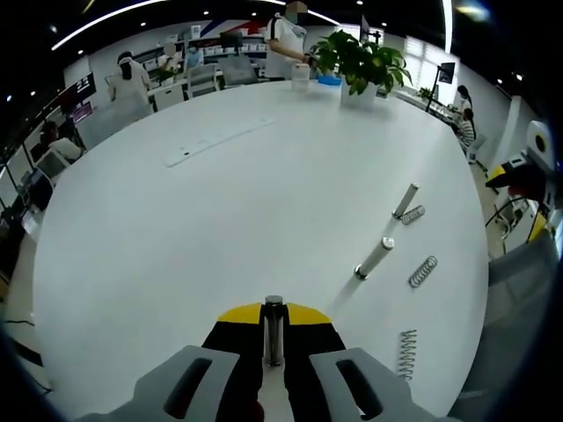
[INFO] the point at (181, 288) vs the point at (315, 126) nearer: the point at (181, 288)
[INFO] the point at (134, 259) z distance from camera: 17 centimeters
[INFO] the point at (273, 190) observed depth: 25 centimeters
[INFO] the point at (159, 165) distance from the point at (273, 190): 24 centimeters
